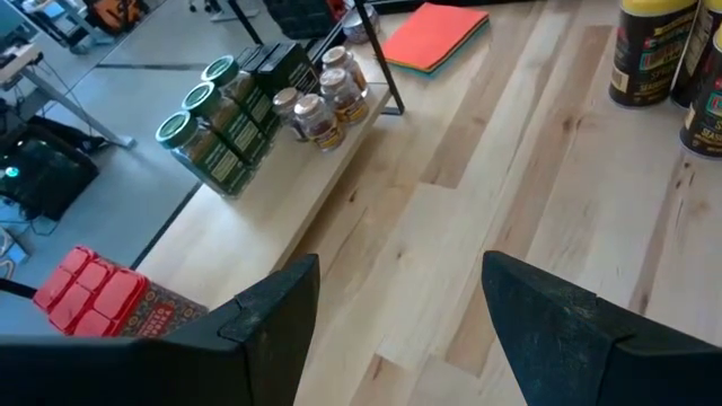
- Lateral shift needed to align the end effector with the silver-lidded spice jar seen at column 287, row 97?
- 0.098 m to the left.
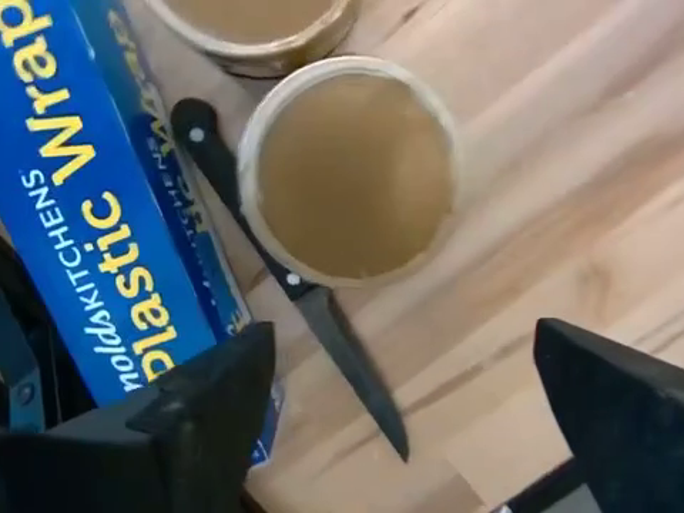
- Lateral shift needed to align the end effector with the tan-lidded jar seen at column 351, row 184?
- 0.012 m to the left.
